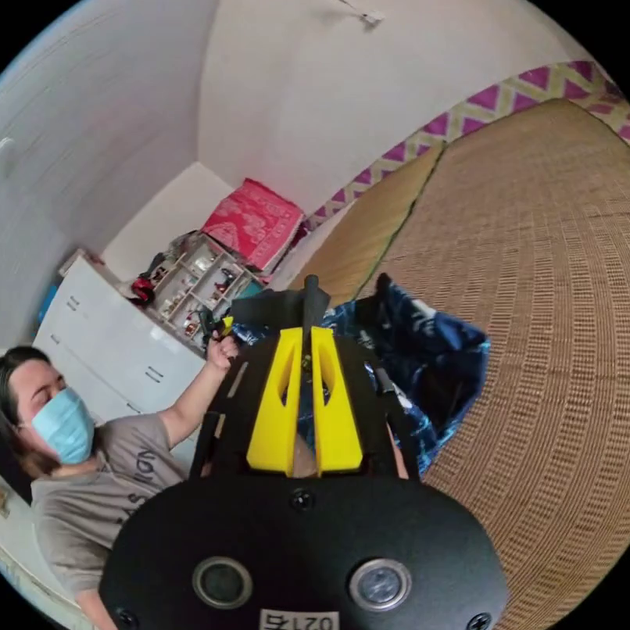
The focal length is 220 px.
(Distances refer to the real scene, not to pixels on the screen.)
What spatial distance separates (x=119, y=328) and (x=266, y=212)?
3894 mm

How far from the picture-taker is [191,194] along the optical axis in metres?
4.682

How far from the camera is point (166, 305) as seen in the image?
4407mm

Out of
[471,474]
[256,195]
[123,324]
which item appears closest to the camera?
[471,474]

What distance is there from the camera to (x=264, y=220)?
4.488 m

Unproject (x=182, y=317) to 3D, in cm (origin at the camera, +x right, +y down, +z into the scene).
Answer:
(-314.4, 2.4, 464.7)

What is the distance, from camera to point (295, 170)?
3.619 meters

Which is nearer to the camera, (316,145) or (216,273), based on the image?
(316,145)

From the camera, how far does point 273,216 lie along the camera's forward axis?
14.818ft

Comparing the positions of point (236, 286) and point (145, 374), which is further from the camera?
point (236, 286)

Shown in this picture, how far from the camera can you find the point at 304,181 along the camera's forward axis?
378.6 cm

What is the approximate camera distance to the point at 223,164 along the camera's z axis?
436.2 centimetres

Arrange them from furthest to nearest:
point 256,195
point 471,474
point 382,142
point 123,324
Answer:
1. point 256,195
2. point 123,324
3. point 382,142
4. point 471,474

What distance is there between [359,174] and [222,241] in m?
3.046

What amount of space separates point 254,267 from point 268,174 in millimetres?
2035

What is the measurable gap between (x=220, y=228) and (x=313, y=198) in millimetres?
2087

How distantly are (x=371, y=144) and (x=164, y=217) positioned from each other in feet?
16.313

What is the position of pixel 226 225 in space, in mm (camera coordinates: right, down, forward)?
(-1904, -1967, 4339)

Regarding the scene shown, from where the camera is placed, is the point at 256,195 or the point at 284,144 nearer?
the point at 284,144

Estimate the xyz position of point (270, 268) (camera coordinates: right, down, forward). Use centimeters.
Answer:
(-95.8, -100.7, 460.7)

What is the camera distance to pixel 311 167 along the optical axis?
3392 millimetres

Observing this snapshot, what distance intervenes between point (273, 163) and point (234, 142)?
1.058 metres

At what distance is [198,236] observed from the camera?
440.8 cm
